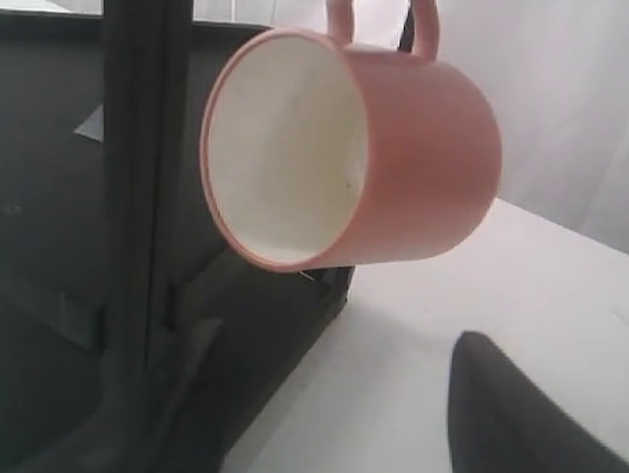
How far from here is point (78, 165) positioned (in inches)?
11.43

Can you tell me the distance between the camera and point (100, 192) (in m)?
0.28

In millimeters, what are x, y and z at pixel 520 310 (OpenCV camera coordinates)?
(160, 57, 529)

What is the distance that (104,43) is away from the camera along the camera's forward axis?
0.17 m

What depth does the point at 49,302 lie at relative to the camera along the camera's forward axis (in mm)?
237

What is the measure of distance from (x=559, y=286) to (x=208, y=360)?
0.51m

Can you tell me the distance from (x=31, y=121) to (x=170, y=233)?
0.13 meters

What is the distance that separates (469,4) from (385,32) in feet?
0.31

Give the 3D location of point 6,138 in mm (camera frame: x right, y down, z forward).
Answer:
(-132, -42, 298)

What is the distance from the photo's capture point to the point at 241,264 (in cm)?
27.4

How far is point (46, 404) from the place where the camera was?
38.8cm

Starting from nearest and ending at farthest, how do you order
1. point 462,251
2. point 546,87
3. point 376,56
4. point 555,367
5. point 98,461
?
1. point 98,461
2. point 376,56
3. point 555,367
4. point 462,251
5. point 546,87

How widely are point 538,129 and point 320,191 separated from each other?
50.3 cm

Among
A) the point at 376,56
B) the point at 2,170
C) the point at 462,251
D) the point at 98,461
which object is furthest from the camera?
the point at 462,251

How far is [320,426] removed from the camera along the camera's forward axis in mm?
420

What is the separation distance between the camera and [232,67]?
0.824ft

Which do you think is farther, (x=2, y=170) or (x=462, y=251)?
(x=462, y=251)

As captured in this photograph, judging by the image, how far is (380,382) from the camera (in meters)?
0.45

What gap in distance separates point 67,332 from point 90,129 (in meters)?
0.11

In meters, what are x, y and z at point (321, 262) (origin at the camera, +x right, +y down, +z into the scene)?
(0.002, 0.009, 0.230)

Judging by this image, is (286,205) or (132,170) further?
(286,205)

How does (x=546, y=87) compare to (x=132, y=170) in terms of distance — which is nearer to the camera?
(x=132, y=170)

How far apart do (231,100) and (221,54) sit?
15.2 centimetres
